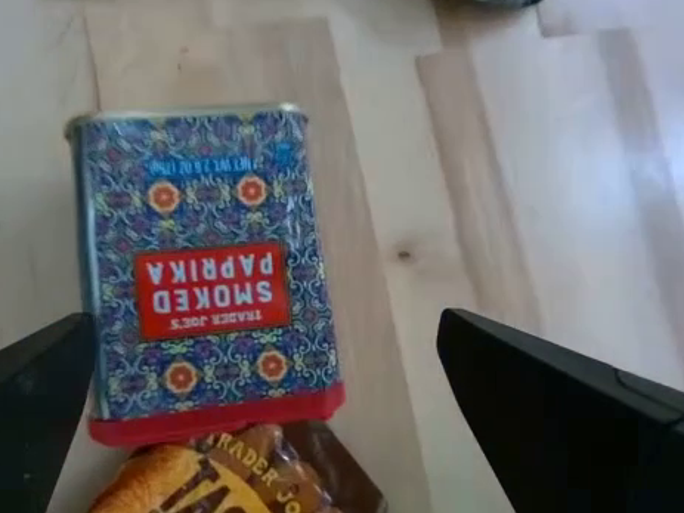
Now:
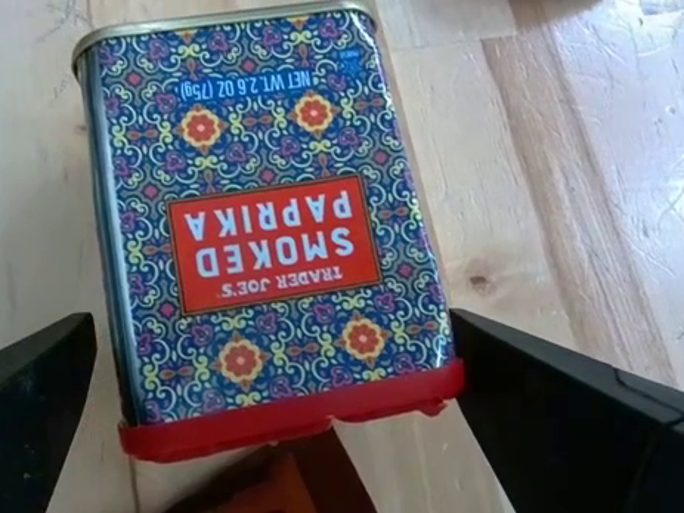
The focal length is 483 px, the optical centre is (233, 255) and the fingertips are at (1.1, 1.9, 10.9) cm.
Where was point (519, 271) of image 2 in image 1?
[435, 248]
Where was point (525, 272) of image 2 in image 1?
[439, 249]
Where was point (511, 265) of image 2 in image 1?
[429, 244]
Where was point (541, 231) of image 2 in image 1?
[453, 216]
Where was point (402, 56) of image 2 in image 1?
[350, 72]
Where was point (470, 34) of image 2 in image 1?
[406, 51]
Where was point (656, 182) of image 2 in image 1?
[541, 176]
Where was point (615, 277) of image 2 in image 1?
[506, 252]
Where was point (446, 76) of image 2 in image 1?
[385, 88]
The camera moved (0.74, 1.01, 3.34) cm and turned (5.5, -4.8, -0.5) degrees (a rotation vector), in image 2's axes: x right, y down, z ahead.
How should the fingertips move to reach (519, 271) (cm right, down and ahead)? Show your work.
Match in image 1: (435, 248)
Lens distortion: small
Corrected for the turn = (435, 248) rotated by (-5.5, 4.8, 0.5) degrees = (485, 297)
Parallax in x = 485 - 519 = -34 px
Pixels from centre = 485 - 233 = 252 px
Depth = (focal length * move right - pixels from centre * move ahead) / parallax = (483 * 0.74 - 252 * 3.34) / (-34) = (357.42 - 841.68) / (-34) = -484.26 / (-34) = 14.2 cm
Right of the camera = (x - centre x) * depth / focal length = (519 - 233) * 14.2 / 483 = 8.4 cm
Down from the camera = (y - centre y) * depth / focal length = (271 - 255) * 14.2 / 483 = 0.5 cm
Offset = (right, down, depth) - fingertips = (8.4, 0.5, 14.2) - (1.1, 1.9, 10.9) = (7.3, -1.4, 3.3) cm
Between the fingers? no
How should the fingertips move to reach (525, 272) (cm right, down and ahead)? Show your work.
Match in image 1: (439, 249)
Lens distortion: small
Corrected for the turn = (439, 249) rotated by (-5.5, 4.8, 0.5) degrees = (489, 298)
Parallax in x = 489 - 525 = -36 px
Pixels from centre = 489 - 233 = 256 px
Depth = (focal length * move right - pixels from centre * move ahead) / parallax = (483 * 0.74 - 256 * 3.34) / (-36) = (357.42 - 855.04) / (-36) = -497.62 / (-36) = 13.8 cm
Right of the camera = (x - centre x) * depth / focal length = (525 - 233) * 13.8 / 483 = 8.3 cm
Down from the camera = (y - centre y) * depth / focal length = (272 - 255) * 13.8 / 483 = 0.5 cm
Offset = (right, down, depth) - fingertips = (8.3, 0.5, 13.8) - (1.1, 1.9, 10.9) = (7.2, -1.4, 2.9) cm
Between the fingers? no
